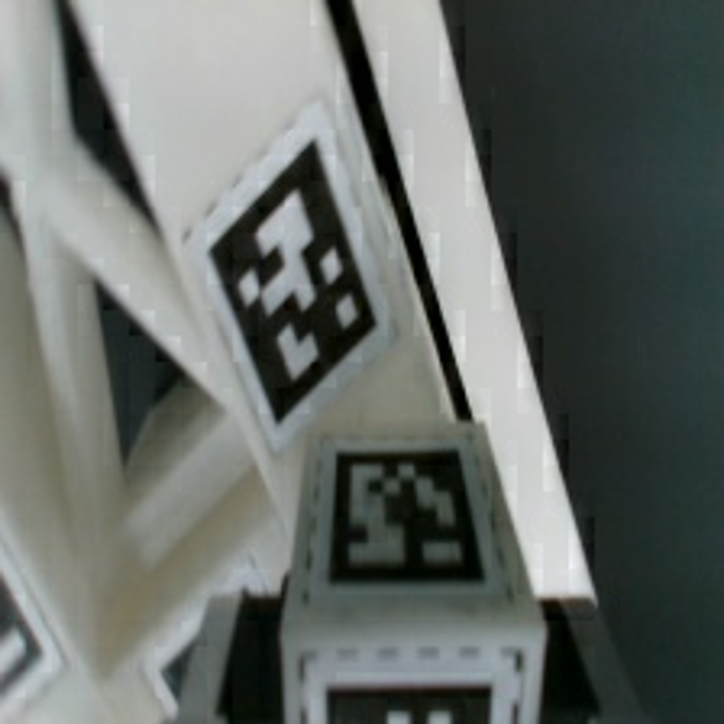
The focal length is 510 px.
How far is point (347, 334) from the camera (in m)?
0.085
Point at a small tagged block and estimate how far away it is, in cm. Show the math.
Pixel: (389, 651)
Edge pixels: (292, 573), (525, 573)
Size in the image = 525 - 292 = 233 px
Actual size ≈ 2.9 cm
Distance from the camera = focal length * actual size / size in the image = 510 * 2.9 / 233 = 6.3 cm
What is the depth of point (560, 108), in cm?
17.6
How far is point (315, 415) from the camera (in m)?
0.088
